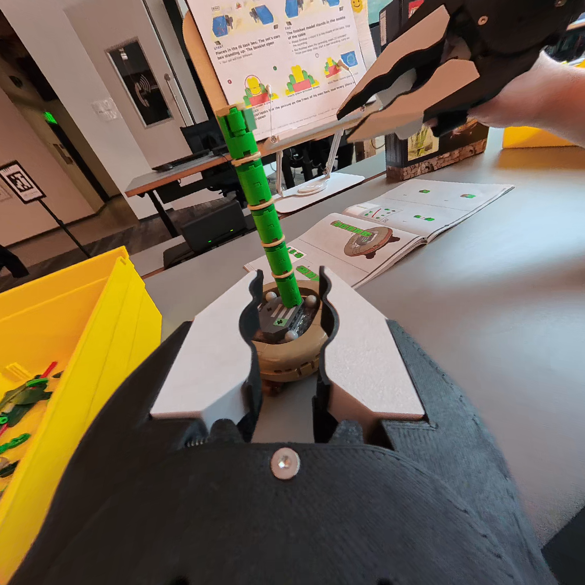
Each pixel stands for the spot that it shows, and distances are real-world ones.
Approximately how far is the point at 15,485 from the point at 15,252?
6875mm

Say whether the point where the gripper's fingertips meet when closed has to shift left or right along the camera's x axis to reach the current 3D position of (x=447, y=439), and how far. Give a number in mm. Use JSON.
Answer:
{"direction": "right", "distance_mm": 37}

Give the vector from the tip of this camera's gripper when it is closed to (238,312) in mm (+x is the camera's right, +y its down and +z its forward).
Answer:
(-21, 22, -55)

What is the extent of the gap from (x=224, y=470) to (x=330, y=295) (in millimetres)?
75

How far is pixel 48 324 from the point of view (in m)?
0.29

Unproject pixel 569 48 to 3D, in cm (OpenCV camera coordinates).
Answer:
(320.2, -282.5, 283.9)

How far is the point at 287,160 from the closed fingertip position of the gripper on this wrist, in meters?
2.08

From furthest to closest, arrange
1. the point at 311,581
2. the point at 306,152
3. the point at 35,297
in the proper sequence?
the point at 306,152 → the point at 35,297 → the point at 311,581

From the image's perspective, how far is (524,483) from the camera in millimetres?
126

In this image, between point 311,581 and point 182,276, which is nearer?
point 311,581

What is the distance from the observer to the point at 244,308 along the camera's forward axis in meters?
0.10

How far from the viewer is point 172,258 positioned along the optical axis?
1.638ft

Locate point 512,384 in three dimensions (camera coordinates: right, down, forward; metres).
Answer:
(0.146, 0.061, 0.163)

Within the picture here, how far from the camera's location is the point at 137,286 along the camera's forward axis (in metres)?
0.28

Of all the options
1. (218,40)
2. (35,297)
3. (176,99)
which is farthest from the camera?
(176,99)

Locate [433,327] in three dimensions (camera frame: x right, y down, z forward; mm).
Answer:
(122, 31, 214)

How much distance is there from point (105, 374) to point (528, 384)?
0.28 m

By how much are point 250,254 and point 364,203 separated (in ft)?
0.76

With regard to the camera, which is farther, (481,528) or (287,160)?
(287,160)

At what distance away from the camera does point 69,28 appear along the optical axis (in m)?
2.87

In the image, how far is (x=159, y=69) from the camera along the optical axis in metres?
3.11

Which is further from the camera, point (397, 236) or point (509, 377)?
point (397, 236)

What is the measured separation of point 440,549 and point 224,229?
0.52 metres

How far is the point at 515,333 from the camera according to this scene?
19.0cm

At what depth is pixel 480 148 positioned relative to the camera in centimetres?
50.7

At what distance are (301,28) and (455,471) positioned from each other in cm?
63.4

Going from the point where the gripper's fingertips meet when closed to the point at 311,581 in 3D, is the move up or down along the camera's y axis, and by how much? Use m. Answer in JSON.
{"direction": "down", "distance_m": 0.058}
